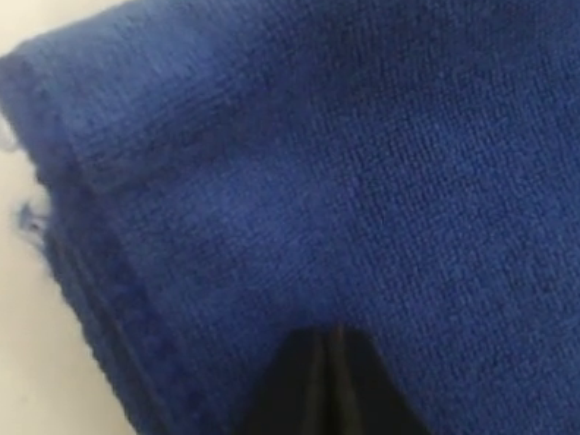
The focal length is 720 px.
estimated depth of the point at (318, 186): 0.122 metres
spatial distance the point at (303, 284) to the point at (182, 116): 0.034 metres
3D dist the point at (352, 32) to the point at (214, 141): 0.029 metres
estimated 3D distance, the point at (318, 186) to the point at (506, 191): 0.035 metres
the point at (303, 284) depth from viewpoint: 0.120 metres
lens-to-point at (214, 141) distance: 0.116 metres
